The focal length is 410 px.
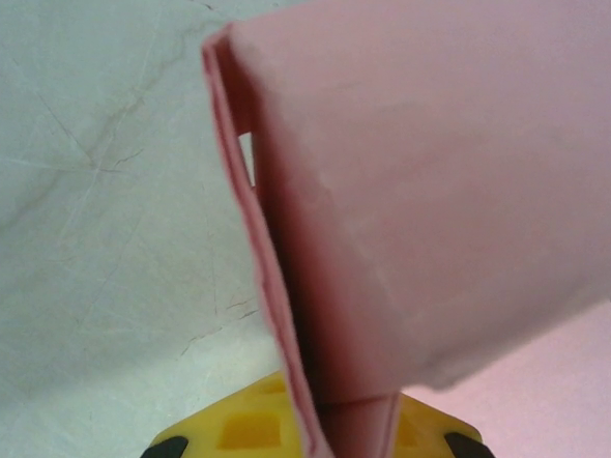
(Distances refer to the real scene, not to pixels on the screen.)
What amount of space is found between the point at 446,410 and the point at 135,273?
129 millimetres

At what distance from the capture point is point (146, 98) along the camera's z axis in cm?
13.9

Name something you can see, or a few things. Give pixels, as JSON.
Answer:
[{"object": "paper box", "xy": [451, 196]}]

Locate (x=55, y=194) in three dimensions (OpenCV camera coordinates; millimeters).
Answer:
(-79, -11, 128)

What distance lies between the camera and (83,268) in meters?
0.128

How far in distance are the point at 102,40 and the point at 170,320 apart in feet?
0.315

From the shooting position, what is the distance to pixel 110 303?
0.425 ft

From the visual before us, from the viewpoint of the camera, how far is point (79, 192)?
13.0 centimetres

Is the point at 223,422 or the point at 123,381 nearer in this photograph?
the point at 223,422

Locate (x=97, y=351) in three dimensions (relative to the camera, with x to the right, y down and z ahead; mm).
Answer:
(-66, 39, 127)

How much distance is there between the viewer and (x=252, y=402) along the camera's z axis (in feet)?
0.239

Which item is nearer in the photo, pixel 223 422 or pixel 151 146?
pixel 223 422

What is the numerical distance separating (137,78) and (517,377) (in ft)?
0.619

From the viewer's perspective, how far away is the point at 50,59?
0.132m

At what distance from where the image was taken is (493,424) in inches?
6.46

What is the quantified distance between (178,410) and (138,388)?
15 millimetres

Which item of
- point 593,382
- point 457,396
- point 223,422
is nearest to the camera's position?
point 223,422

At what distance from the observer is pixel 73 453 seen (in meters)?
0.123
